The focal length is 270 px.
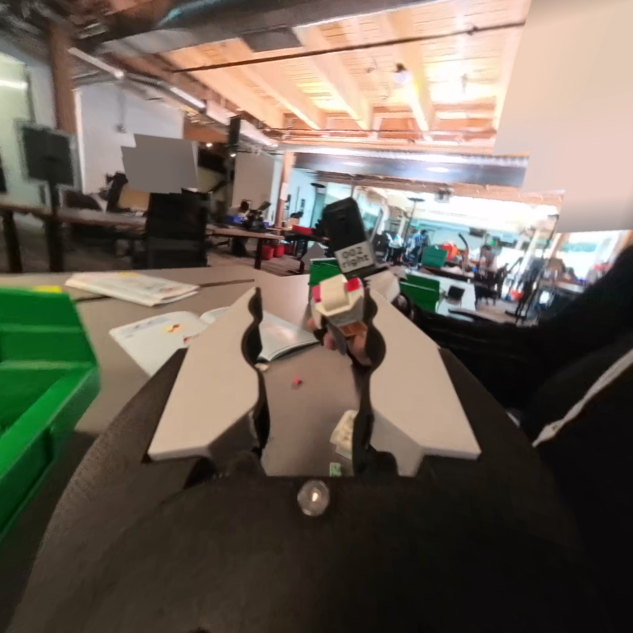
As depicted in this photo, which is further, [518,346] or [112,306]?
[112,306]

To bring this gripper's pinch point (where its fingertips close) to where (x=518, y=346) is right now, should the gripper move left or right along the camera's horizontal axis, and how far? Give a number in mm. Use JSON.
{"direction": "right", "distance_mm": 262}

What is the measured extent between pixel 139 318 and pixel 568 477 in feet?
1.61

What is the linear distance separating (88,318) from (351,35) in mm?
5064

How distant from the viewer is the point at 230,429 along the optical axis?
2.59 inches

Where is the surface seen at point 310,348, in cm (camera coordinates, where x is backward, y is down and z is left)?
(-40.6, 4.9, 0.9)

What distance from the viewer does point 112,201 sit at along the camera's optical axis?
2198mm

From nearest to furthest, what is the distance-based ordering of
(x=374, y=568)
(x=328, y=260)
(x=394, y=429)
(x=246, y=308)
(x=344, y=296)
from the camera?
1. (x=374, y=568)
2. (x=394, y=429)
3. (x=246, y=308)
4. (x=344, y=296)
5. (x=328, y=260)

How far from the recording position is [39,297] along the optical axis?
0.17 m

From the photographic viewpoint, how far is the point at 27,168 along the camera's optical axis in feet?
4.85

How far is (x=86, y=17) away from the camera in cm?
331.5

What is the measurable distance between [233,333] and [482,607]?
3.49 inches

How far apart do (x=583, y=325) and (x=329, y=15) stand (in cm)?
321.8

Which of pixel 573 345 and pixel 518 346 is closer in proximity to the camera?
pixel 573 345

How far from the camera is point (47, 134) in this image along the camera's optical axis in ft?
4.82

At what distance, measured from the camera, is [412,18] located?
3.08m

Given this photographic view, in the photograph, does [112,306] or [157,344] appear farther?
[112,306]

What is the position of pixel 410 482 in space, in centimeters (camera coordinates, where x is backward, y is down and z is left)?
(-5.3, 3.3, -1.9)

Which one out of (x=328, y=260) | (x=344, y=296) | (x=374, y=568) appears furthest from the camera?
(x=328, y=260)

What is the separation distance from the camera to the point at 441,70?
3948 mm

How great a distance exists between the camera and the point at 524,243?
4.92 metres

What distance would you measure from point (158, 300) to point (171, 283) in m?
0.13

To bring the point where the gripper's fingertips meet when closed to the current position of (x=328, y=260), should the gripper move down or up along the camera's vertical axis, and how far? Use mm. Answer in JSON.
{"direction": "up", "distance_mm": 132}

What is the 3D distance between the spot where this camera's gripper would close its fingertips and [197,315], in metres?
0.36

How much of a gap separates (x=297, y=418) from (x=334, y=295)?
0.479 ft

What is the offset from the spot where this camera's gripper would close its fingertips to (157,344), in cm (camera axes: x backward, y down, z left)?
(-17.3, 4.9, 19.5)

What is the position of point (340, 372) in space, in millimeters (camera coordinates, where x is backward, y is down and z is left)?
(-355, 74, -32)
